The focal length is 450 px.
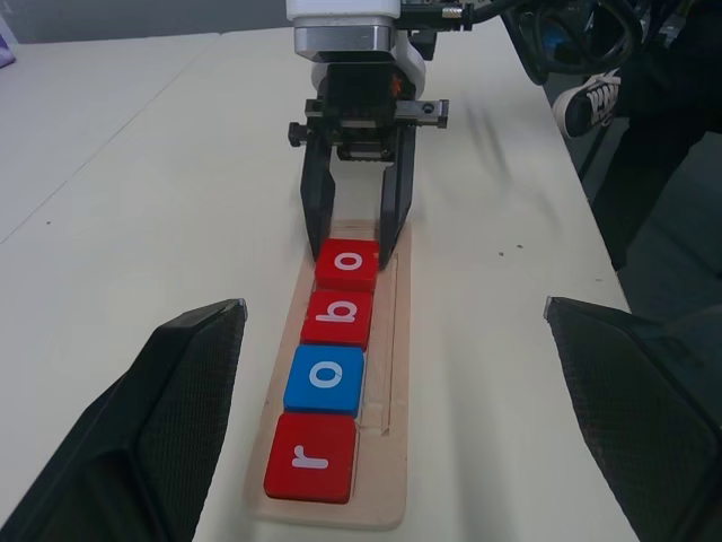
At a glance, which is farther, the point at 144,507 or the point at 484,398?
the point at 484,398

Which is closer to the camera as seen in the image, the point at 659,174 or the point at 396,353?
the point at 396,353

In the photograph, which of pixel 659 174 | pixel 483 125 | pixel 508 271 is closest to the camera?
pixel 508 271

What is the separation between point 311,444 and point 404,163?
0.519 feet

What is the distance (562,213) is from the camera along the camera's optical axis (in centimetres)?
29.4

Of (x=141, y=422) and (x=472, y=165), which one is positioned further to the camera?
(x=472, y=165)

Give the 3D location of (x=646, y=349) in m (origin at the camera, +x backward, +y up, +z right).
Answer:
(-0.069, -0.011, 0.045)

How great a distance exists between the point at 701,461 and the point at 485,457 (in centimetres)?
13.4

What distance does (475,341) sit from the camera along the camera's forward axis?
223 millimetres

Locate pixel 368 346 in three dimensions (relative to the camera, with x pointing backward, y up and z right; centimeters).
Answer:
(-21.2, -3.4, 0.4)

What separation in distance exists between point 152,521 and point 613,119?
1153 millimetres

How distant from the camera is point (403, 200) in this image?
249 millimetres

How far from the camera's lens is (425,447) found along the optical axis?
186mm

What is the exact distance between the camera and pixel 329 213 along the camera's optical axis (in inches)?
10.48

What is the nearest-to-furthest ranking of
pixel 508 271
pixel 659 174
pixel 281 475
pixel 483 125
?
pixel 281 475 < pixel 508 271 < pixel 483 125 < pixel 659 174

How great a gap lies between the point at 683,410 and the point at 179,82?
23.23 inches

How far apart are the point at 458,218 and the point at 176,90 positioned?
1.279 ft

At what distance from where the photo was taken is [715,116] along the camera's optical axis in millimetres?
865

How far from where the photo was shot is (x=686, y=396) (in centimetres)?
6.1

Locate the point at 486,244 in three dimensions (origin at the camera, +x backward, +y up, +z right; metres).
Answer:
(-0.276, 0.019, 0.078)

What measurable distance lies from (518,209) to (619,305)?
9.7cm

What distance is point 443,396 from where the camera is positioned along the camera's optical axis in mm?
202

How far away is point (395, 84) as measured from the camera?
23.2cm
